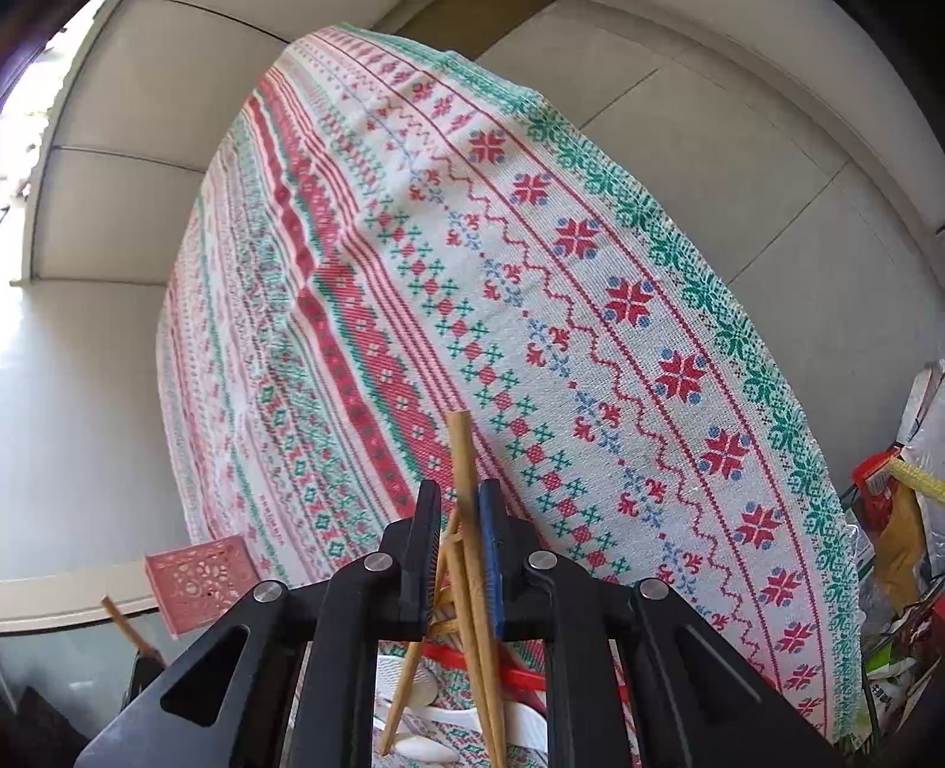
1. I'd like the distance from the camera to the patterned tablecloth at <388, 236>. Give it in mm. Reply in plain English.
156mm.
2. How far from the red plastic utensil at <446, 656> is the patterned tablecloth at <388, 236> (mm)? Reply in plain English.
It comes to 209mm.
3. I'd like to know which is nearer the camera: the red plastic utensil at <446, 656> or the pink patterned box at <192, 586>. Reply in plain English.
Closer: the red plastic utensil
